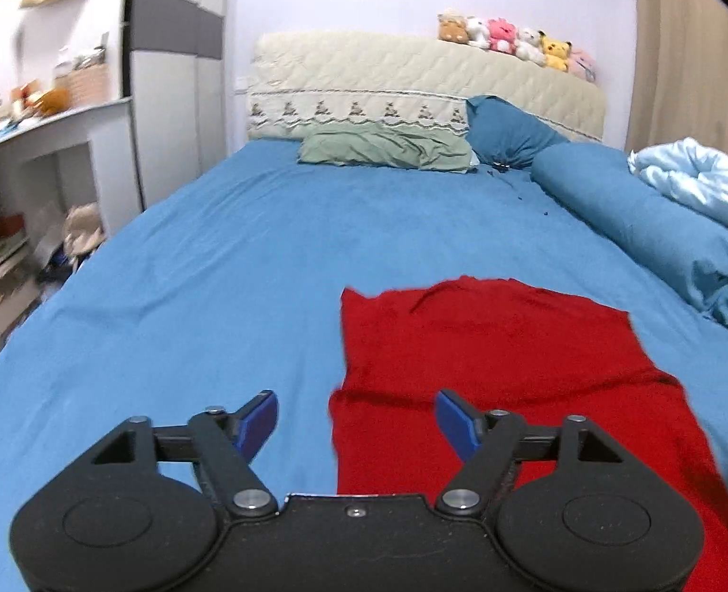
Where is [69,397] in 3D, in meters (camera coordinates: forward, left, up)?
(0.258, 0.306, -0.100)

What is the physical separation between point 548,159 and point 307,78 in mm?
1073

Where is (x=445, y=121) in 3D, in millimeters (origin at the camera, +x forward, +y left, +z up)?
(1418, -367, 787)

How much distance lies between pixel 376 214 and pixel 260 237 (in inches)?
9.85

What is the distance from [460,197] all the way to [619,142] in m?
1.234

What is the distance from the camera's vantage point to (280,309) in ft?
1.371

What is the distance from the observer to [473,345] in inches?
14.94

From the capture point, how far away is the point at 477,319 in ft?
1.378

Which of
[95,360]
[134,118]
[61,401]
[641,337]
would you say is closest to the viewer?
[61,401]

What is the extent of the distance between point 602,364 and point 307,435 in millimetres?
354

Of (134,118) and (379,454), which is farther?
(134,118)

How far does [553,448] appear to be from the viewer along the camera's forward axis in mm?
85

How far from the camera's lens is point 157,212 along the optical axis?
65.5cm

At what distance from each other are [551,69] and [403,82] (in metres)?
0.769

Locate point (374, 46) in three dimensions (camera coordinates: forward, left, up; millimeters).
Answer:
(1310, -54, 1134)

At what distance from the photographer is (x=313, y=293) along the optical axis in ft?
1.488

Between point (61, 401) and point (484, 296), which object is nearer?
point (61, 401)

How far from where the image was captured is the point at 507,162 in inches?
52.16

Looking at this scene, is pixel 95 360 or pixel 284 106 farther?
pixel 284 106

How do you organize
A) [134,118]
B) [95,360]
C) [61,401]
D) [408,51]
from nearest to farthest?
[61,401]
[95,360]
[134,118]
[408,51]

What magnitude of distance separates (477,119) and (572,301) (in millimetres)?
1204

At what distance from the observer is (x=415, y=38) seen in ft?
4.235

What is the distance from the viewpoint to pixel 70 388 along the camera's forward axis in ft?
0.884
